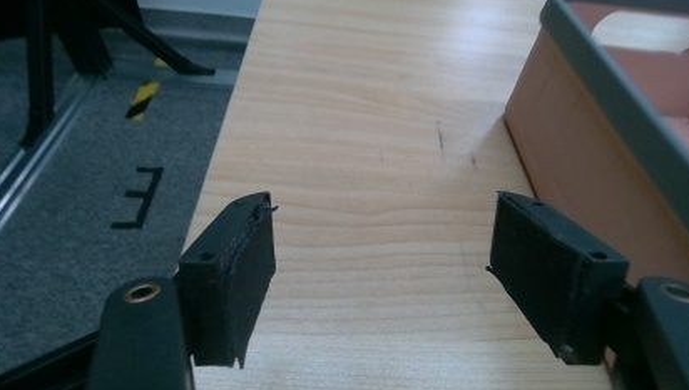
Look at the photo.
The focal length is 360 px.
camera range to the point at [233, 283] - 0.07 m.
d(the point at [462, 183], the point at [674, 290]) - 0.17 m.
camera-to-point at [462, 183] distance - 0.23 m.
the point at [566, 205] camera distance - 0.20 m.
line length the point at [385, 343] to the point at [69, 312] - 0.82 m.
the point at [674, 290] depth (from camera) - 0.06 m.
